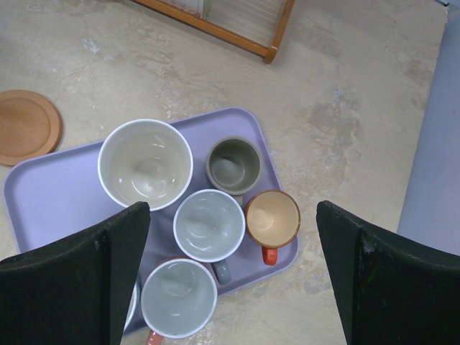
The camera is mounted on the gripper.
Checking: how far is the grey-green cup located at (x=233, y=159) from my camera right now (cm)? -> approximately 36.2 cm
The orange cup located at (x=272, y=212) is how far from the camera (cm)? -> approximately 35.5 cm
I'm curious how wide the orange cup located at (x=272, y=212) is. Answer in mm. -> approximately 63 mm
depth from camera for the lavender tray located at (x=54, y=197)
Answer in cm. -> approximately 32.3 cm
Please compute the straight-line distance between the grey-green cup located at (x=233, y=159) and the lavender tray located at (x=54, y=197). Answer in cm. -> approximately 21.5 cm
